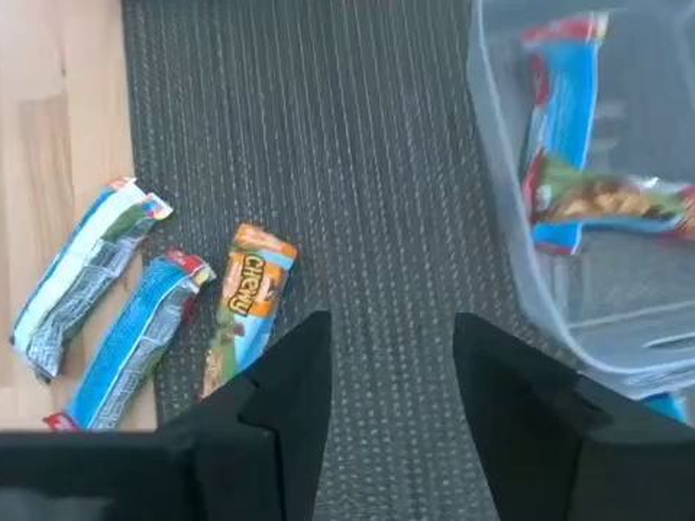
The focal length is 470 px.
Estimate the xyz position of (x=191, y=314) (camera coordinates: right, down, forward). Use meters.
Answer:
(-0.092, 0.032, 0.279)

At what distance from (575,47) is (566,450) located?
0.25 meters

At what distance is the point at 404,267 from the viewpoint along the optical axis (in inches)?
10.71

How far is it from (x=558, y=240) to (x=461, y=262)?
5.2 centimetres

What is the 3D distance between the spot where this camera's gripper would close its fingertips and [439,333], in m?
0.17

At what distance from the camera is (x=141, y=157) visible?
0.957 ft

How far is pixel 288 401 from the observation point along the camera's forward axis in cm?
6.9

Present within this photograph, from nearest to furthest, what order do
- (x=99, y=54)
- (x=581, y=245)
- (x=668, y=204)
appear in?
1. (x=668, y=204)
2. (x=581, y=245)
3. (x=99, y=54)

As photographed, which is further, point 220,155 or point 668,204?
point 220,155

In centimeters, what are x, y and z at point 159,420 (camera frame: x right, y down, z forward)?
(-11.0, 9.4, 27.5)

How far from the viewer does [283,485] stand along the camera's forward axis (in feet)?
0.22

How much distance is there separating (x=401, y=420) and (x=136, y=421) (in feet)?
0.51

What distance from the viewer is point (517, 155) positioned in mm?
273

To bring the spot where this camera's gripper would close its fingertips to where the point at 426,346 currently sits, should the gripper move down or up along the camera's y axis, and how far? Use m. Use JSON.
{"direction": "down", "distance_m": 0.030}

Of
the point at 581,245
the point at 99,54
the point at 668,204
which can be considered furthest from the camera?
the point at 99,54

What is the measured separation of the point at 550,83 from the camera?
254 millimetres

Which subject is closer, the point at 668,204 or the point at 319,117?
the point at 668,204

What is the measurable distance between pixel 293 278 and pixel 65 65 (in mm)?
205

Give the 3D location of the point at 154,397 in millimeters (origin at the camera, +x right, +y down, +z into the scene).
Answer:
(-114, 80, 276)

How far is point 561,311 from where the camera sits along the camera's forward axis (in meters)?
0.26

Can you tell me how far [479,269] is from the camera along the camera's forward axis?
0.881ft

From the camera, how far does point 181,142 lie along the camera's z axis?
291 mm

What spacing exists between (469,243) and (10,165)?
0.29 metres

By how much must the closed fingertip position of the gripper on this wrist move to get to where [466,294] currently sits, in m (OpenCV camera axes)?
(0.057, 0.001, 0.159)

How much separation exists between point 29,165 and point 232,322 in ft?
0.57

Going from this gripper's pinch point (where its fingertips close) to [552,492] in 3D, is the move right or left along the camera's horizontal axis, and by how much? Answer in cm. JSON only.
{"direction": "right", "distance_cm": 1.8}
